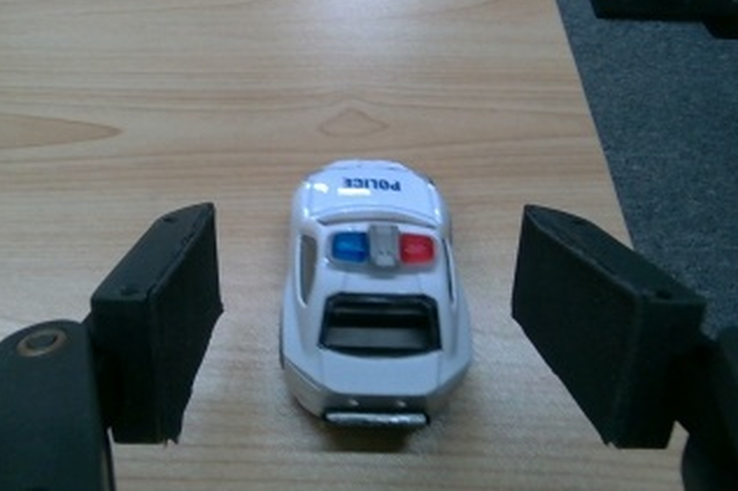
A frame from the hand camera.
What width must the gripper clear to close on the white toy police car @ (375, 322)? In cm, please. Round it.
Somewhere near 4 centimeters.

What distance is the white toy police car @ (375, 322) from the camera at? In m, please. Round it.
Its depth is about 0.10 meters.

